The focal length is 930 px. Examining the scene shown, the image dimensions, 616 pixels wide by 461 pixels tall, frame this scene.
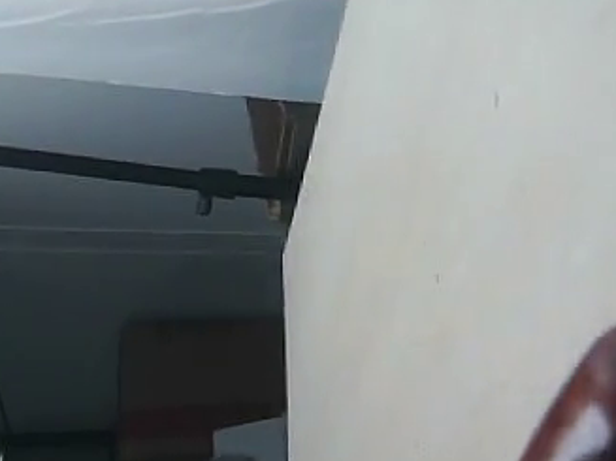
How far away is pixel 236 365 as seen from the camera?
1749 mm

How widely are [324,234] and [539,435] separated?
520 millimetres

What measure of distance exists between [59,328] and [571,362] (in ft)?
5.470

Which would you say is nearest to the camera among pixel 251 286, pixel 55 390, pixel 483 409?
pixel 483 409

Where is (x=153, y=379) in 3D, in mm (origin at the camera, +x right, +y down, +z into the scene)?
(-279, 272, 1728)

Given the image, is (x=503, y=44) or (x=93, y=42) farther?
(x=93, y=42)

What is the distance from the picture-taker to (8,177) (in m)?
1.424

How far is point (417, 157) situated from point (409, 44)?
59mm

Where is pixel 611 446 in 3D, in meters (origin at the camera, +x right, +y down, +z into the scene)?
(0.031, 0.022, 0.092)

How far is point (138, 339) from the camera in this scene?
1.774m

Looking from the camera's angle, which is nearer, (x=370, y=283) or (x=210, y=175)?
(x=370, y=283)

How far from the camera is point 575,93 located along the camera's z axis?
0.244 meters

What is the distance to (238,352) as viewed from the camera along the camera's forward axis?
1765mm

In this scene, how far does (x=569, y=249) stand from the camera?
0.242 m

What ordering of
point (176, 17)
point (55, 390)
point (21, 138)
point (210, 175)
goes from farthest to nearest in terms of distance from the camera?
point (55, 390) > point (21, 138) > point (210, 175) > point (176, 17)

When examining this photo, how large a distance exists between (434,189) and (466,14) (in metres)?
0.070

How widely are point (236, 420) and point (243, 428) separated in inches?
6.70

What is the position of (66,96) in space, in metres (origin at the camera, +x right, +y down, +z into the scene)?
(-0.276, -0.154, 1.126)

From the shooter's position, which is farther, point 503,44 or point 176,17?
point 176,17

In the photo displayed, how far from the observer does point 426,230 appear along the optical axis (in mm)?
381

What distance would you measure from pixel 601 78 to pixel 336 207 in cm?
36.4

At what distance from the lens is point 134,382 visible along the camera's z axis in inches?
67.85

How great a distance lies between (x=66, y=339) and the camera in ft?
6.085
